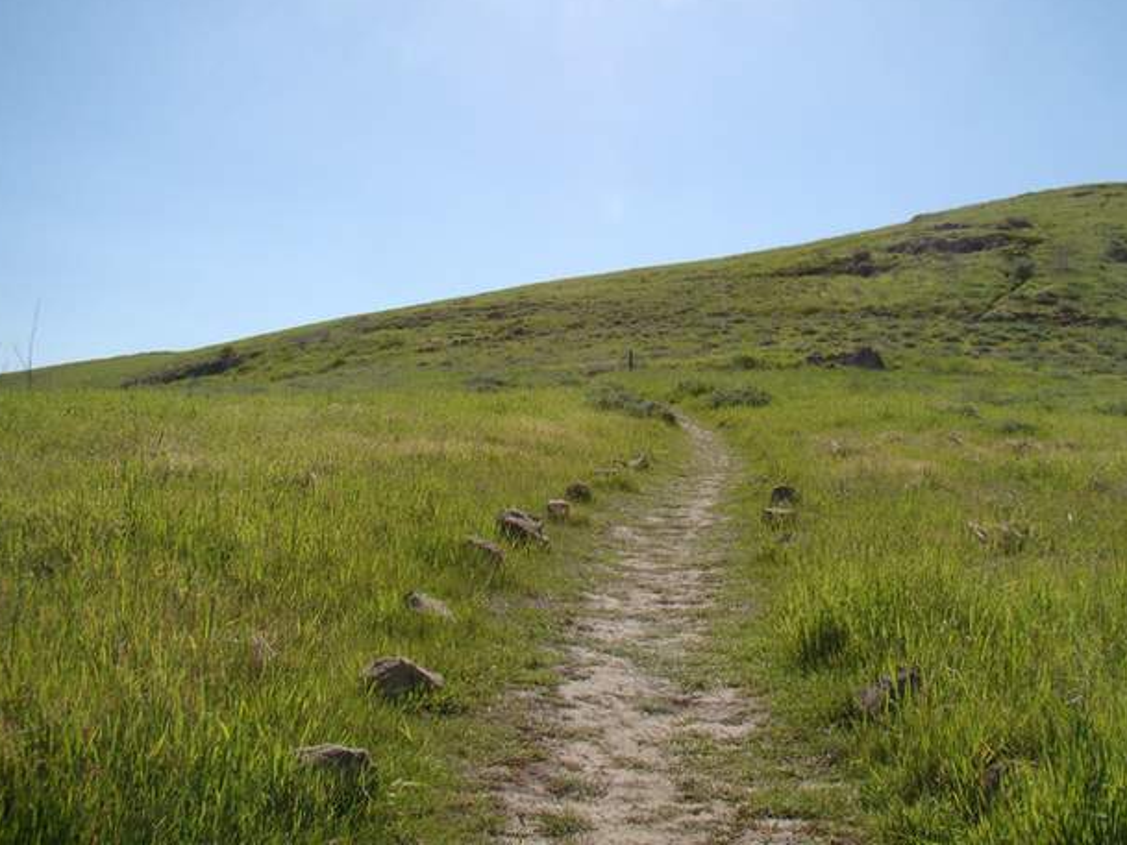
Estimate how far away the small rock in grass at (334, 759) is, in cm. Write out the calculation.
Edges: (297, 752), (371, 763)
Real size ≈ 36.9 cm
Apparent size = √((371 - 297)² + (763 - 752)²) = 75 px
Focal length ≈ 790 px
Depth = focal length × real size / apparent size = 790 × 36.9 / 75 = 388.7 cm
